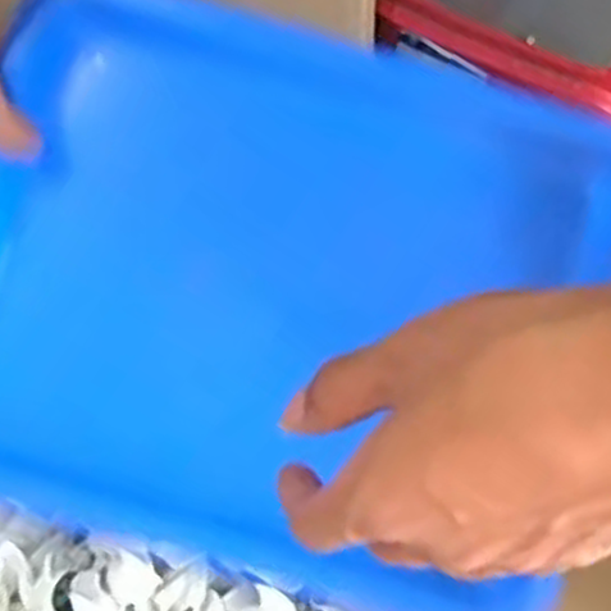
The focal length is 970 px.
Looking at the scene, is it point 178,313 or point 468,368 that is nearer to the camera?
point 468,368

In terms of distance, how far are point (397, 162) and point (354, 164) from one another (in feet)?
0.08

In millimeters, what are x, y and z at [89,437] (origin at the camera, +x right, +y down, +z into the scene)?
(-113, 69, 508)

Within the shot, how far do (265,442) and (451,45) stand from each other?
271mm

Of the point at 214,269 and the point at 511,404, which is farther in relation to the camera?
the point at 214,269

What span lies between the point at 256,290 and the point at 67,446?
0.13 metres

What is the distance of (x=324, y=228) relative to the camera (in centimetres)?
54.8

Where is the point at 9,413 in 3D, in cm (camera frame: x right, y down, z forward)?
(-15.0, 5.4, 49.4)

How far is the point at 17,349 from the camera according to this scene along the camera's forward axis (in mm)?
498

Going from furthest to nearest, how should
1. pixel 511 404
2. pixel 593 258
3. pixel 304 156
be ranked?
pixel 304 156 → pixel 593 258 → pixel 511 404

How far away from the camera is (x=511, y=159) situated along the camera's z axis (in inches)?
20.69

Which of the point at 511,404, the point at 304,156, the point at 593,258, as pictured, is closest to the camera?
the point at 511,404

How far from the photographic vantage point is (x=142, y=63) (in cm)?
52.0

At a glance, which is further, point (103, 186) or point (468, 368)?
point (103, 186)

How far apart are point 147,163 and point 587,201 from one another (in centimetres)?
23.5

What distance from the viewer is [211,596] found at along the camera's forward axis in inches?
19.77

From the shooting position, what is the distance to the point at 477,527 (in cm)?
24.4

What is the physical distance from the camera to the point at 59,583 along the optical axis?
50.8 cm

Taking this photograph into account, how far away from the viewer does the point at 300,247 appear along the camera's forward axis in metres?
0.55

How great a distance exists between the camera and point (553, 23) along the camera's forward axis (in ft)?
2.48

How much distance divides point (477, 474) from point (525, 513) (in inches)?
0.67

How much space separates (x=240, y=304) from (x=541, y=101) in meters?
0.20

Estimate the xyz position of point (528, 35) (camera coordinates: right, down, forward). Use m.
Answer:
(0.177, -0.214, 0.761)
